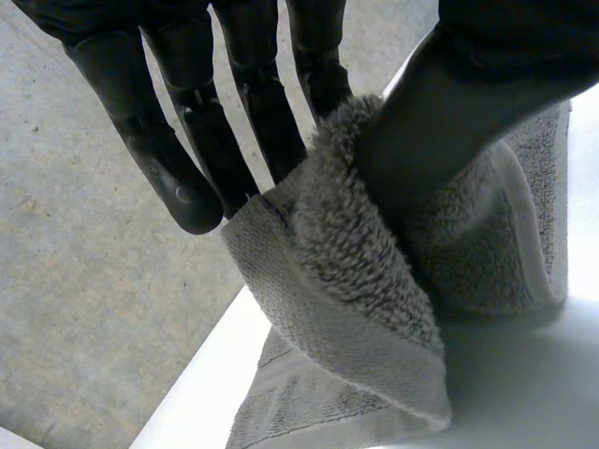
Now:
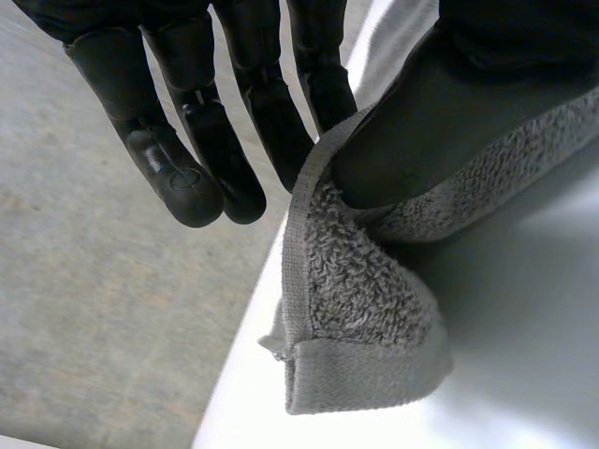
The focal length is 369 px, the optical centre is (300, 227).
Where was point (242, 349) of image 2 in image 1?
[190, 376]
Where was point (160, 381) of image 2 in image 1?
[112, 388]
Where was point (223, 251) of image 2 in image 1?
[197, 284]
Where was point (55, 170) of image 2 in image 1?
[73, 187]
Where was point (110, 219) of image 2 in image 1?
[107, 237]
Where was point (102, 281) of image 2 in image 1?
[86, 288]
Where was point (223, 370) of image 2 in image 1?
[170, 391]
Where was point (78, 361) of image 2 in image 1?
[45, 354]
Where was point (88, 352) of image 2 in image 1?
[56, 348]
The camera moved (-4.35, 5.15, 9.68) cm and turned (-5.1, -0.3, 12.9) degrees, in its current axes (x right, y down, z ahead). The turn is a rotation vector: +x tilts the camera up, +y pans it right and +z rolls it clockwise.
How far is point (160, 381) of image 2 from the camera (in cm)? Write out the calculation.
In image 1: (112, 388)
Lens distortion: small
Without the rotation = (112, 388) rotated by (5.1, 0.3, -12.9) degrees = (157, 386)
Disparity in y = 386 - 381 = 5 px, too small to triangulate
Depth ≈ 61.2 cm
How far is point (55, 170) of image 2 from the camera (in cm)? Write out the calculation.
In image 1: (73, 187)
Lens distortion: small
Without the rotation = (73, 187) rotated by (5.1, 0.3, -12.9) degrees = (67, 206)
Disparity in y = 206 - 170 = 36 px
Pixels from centre = 206 - 227 = -21 px
Depth = (focal length * move down - pixels from centre * move ahead) / disparity = (369 * 5.15 - (-21) * 9.68) / 36 = (1900.35 - (-203.28)) / 36 = 2103.63 / 36 = 58.4 cm
